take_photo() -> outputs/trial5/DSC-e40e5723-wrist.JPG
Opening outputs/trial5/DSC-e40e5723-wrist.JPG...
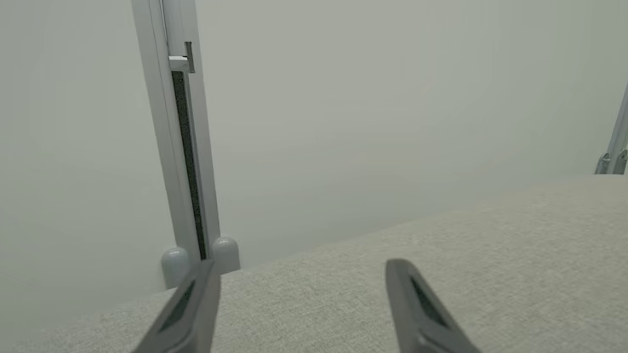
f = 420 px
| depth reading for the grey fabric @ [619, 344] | 8.4 in |
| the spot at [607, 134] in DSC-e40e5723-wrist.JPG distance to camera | 39.2 in |
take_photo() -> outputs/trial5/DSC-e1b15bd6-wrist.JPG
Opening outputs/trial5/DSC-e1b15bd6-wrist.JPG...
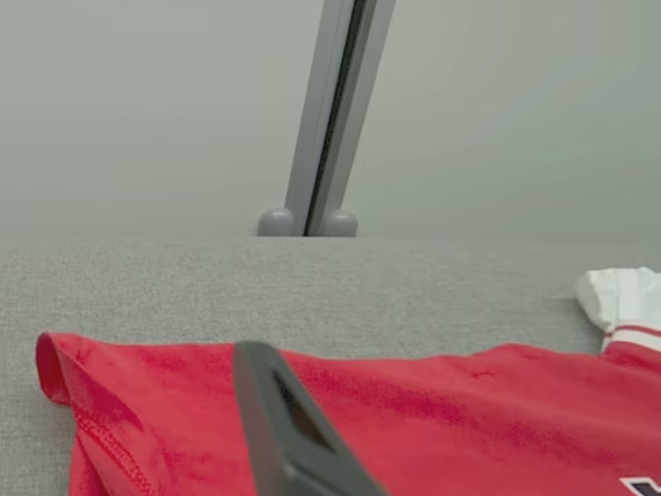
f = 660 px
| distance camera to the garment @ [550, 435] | 11.2 in |
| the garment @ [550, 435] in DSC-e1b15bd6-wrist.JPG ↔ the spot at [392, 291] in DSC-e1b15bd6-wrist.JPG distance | 5.2 in |
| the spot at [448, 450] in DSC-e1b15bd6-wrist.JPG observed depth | 10.6 in |
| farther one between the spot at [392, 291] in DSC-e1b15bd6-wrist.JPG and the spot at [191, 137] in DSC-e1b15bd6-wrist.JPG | the spot at [191, 137] in DSC-e1b15bd6-wrist.JPG |
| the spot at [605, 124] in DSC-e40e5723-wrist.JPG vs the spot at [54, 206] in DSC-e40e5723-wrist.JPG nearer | the spot at [54, 206] in DSC-e40e5723-wrist.JPG |
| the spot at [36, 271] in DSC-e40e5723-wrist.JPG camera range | 19.9 in |
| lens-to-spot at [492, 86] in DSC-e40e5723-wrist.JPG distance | 30.9 in |
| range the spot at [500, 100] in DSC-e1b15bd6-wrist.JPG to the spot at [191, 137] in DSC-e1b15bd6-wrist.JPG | 13.1 in |
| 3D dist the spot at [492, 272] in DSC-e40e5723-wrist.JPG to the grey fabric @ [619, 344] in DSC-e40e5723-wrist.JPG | 3.5 in |
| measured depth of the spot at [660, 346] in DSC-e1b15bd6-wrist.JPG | 13.7 in |
